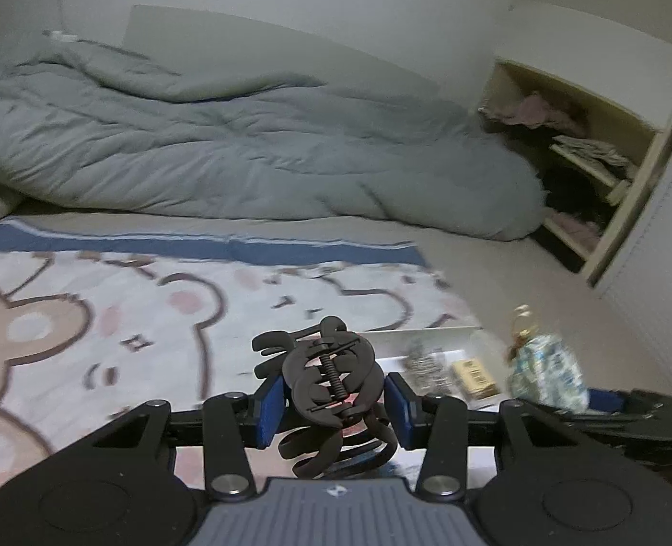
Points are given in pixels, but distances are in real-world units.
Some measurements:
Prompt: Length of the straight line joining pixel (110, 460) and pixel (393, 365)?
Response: 17.2 inches

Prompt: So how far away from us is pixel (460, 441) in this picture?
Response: 2.9 inches

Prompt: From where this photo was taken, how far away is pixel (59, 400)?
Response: 10.5 inches

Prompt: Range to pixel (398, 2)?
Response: 39.5 inches

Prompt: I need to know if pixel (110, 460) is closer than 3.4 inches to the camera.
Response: yes

